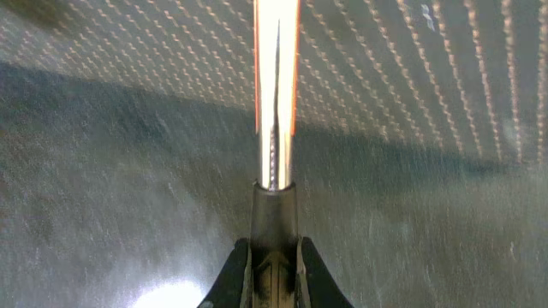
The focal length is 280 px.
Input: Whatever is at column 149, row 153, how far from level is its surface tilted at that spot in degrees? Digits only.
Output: 0
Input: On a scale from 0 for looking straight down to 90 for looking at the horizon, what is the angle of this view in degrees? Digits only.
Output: 20
